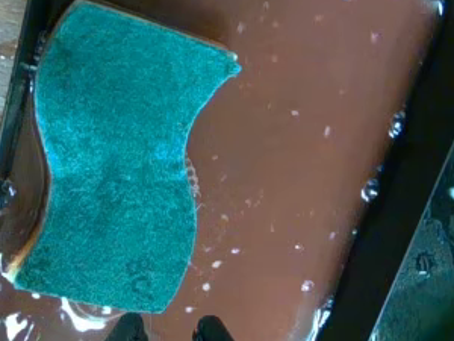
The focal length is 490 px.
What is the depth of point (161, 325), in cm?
24.5
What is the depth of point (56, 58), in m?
0.18
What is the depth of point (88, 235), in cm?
19.6
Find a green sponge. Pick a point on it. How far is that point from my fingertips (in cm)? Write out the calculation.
Where the fingertips would meet: at (166, 340), depth: about 9.5 cm
Green sponge: at (130, 76), depth: about 18.3 cm
Ahead = object depth - fingertip depth = 18.3 - 9.5 = 8.8 cm
Right of the fingertips: about -1.4 cm
Down from the fingertips: about -6.7 cm
Straight-line distance = sqrt(ahead^2 + right^2 + down^2) = sqrt(8.8^2 + (-1.4)^2 + (-6.7)^2) = 11.1 cm
